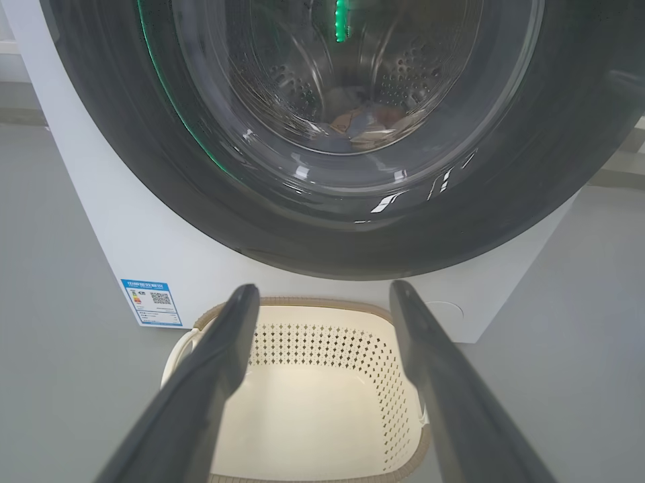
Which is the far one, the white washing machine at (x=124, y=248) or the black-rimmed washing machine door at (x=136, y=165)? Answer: The white washing machine sits farther back.
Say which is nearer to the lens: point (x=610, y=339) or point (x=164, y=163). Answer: That would be point (x=164, y=163).
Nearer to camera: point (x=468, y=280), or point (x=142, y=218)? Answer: Point (x=142, y=218), I think.
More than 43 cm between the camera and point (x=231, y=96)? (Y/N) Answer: N
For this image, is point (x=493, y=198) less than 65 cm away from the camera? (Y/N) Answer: Y
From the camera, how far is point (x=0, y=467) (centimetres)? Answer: Roughly 39.0 cm.
